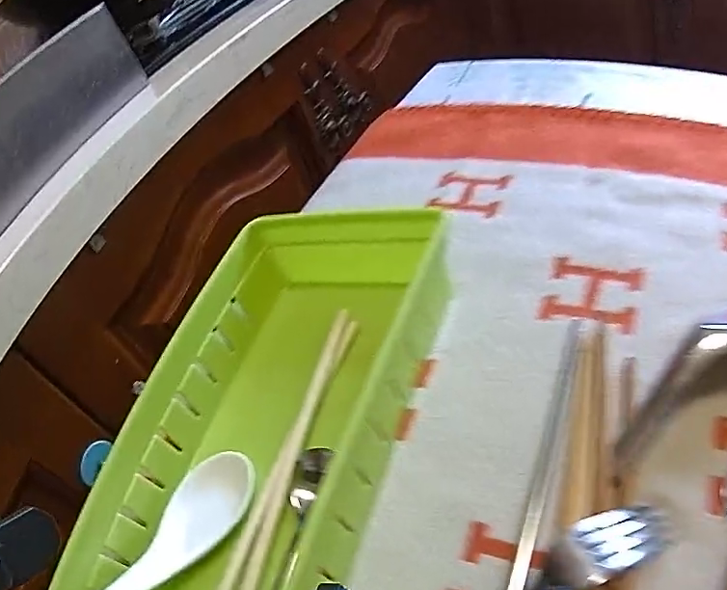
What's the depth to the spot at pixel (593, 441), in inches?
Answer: 8.5 inches.
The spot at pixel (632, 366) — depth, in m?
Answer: 0.237 meters.
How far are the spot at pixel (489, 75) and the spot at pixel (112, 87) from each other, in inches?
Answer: 12.4 inches.
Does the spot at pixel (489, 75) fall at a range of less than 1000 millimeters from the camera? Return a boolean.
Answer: True
